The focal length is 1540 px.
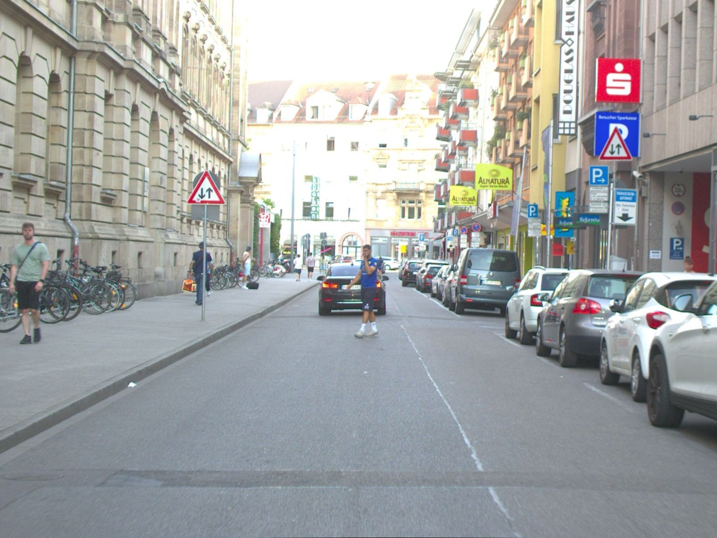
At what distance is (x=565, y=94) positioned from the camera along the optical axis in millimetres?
58554

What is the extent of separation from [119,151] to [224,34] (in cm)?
3447

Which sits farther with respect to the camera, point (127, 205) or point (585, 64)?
point (585, 64)

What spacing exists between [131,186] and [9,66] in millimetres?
11283

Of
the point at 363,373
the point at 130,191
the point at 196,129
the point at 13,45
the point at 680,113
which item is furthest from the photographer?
the point at 196,129

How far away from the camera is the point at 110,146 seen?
40.3 metres

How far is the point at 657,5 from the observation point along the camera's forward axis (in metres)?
41.9

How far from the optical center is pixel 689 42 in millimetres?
38444

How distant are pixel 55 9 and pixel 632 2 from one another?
683 inches

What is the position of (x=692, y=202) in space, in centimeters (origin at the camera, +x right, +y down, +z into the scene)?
(910, -179, 4177)

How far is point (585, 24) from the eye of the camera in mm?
54776

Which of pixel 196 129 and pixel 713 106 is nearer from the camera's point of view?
pixel 713 106

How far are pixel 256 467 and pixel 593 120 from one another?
38.3 m

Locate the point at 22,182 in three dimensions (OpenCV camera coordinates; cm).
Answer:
(-725, -185, 3325)

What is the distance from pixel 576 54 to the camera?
5487 centimetres

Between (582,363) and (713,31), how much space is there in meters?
15.1

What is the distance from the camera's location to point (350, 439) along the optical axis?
13.3m

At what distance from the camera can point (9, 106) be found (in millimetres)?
32024

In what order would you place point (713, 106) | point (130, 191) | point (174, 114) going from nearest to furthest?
point (713, 106) < point (130, 191) < point (174, 114)

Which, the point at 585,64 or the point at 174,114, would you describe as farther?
the point at 585,64

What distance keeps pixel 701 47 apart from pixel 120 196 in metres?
16.3

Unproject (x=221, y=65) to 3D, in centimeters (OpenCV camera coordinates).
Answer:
(-661, -972, 7394)

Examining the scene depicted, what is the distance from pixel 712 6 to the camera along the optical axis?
1382 inches
